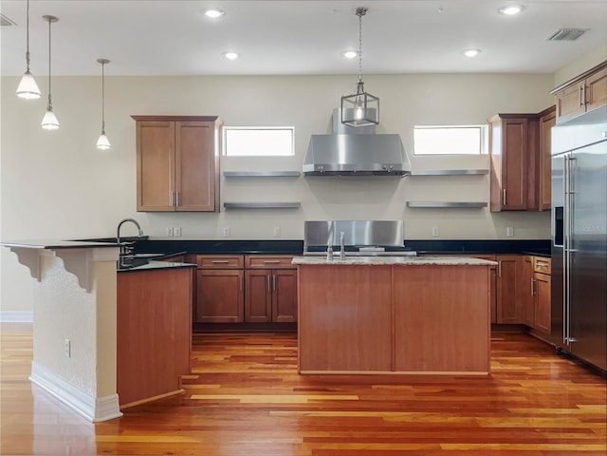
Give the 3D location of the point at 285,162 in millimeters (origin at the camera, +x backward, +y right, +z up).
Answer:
(-5441, -228, 802)

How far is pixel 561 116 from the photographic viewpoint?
161 inches

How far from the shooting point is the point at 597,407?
9.35ft

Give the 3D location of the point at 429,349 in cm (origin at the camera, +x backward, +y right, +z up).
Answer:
(-338, 96, -93)

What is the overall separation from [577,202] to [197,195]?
3.77m

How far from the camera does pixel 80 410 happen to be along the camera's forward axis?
9.04 ft

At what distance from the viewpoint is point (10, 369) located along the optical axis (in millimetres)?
3604

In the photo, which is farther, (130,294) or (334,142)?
(334,142)

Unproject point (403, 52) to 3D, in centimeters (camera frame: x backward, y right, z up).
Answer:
(-468, 106, 186)

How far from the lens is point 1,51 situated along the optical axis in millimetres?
4617

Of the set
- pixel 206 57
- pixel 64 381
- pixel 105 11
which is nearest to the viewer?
pixel 64 381

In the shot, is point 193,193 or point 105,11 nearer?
point 105,11

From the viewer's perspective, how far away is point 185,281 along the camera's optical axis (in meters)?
3.13

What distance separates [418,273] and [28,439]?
2702 millimetres

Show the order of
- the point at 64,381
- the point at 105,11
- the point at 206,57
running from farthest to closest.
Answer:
the point at 206,57
the point at 105,11
the point at 64,381

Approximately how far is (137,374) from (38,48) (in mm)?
3653

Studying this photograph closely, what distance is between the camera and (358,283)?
134 inches

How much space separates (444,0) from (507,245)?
9.90 ft

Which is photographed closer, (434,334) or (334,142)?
(434,334)

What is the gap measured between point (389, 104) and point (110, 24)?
10.4 ft

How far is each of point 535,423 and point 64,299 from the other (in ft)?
10.0

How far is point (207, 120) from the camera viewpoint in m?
5.06

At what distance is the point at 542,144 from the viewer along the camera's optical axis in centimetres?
496
